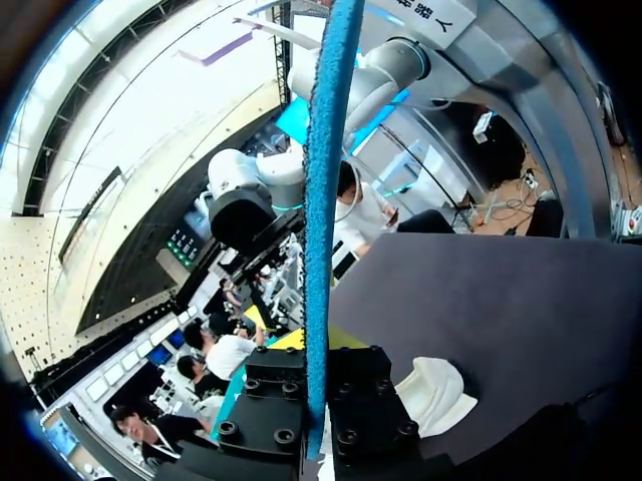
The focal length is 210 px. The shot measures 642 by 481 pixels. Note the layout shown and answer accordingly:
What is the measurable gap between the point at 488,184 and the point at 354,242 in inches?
60.08

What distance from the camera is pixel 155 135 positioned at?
339.1 cm

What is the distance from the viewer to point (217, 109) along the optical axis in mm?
4250

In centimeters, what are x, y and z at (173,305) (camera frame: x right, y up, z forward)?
(-514.5, -210.5, 597.7)

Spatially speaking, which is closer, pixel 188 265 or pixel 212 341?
pixel 212 341

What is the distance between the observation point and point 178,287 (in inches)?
238.28

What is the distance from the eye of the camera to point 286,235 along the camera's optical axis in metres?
0.269

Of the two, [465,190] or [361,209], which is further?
[465,190]

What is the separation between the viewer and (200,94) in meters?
3.470

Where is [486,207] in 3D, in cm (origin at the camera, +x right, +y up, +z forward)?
(154.5, 34.8, 149.6)

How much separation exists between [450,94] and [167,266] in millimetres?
7930

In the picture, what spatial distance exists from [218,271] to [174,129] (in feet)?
15.435

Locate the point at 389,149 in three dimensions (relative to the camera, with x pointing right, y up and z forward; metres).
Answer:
(1.322, 1.794, 3.537)

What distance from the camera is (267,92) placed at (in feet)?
15.956

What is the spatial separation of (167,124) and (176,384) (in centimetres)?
635.3

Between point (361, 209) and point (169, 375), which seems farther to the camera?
point (169, 375)

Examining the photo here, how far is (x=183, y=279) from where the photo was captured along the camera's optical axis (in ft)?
20.000

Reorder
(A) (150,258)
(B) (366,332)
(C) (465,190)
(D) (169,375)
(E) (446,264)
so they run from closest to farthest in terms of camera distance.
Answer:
(E) (446,264)
(B) (366,332)
(C) (465,190)
(D) (169,375)
(A) (150,258)

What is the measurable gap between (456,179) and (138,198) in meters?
6.271

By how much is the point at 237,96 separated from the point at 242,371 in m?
6.065

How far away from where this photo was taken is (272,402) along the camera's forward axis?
0.188 ft

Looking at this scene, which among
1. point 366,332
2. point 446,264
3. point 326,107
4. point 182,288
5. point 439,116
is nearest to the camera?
point 326,107

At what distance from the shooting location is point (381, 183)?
2.152m
